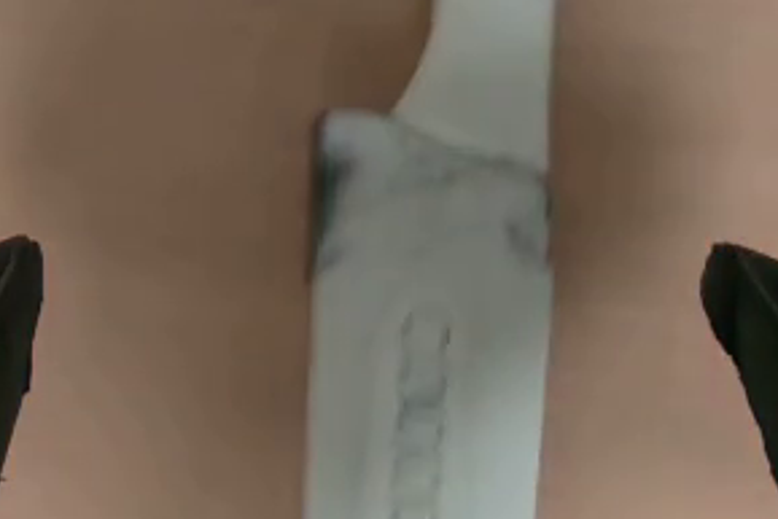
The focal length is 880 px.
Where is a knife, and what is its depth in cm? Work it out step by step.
Position in the image: (432, 369)
Edges: (313, 273), (552, 285)
Apparent size = √((552 - 313)² + (285 - 273)²) = 239 px
Actual size ≈ 4.6 cm
Depth = focal length × actual size / apparent size = 880 × 4.6 / 239 = 16.9 cm
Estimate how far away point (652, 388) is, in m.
0.175
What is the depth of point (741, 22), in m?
0.178
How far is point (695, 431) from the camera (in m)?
0.174
